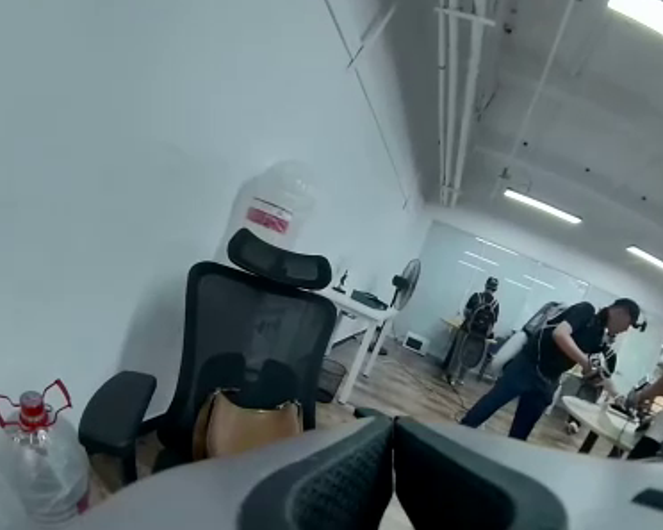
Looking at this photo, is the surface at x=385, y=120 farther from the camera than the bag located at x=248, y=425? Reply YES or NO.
YES

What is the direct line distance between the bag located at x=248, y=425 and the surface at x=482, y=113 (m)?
Close to 4.042 meters.

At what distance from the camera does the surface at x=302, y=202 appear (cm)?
About 117.0 centimeters.

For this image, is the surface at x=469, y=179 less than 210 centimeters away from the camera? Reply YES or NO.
NO

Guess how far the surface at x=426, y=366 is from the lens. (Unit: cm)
Estimated at 367.1 centimeters.

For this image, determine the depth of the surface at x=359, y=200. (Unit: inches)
It's about 91.4 inches away.

